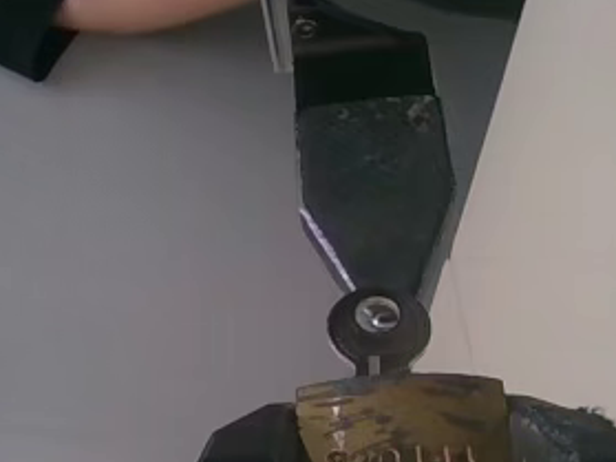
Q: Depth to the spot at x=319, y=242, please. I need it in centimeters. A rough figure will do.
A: 12
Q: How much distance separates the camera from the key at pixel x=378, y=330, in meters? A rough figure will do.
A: 0.11
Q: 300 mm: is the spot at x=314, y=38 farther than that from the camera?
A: no
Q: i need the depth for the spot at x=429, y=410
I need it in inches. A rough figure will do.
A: 4
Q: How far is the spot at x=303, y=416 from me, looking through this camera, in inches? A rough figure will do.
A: 4
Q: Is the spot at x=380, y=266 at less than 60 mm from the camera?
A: no
